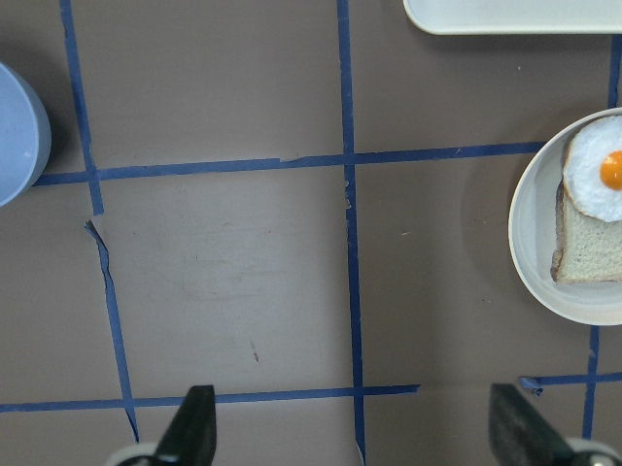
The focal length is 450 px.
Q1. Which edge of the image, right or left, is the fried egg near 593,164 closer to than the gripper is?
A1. right

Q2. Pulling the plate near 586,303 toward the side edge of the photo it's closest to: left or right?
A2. right

